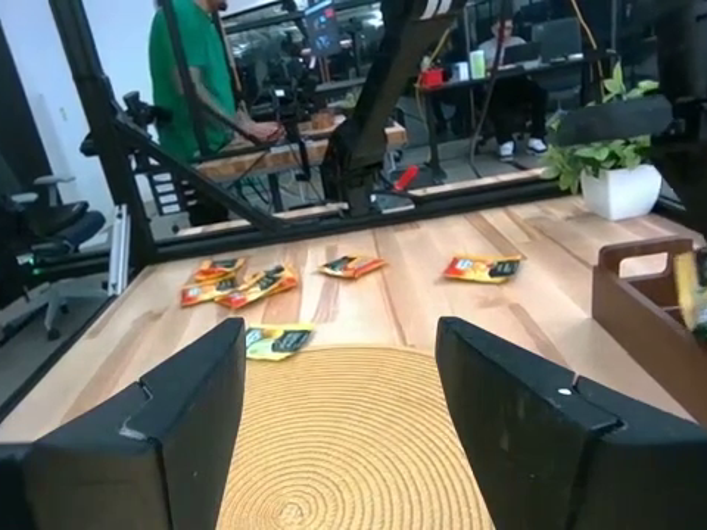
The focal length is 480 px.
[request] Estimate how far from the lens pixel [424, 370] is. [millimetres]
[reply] 410 millimetres
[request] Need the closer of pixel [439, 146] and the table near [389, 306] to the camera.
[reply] The table near [389, 306]
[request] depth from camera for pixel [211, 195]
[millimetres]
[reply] 749 millimetres
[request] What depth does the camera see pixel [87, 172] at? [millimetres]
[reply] 3137 millimetres
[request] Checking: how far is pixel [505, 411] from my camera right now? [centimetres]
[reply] 8.0 centimetres
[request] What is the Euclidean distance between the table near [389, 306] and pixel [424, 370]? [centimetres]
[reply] 12.2 centimetres
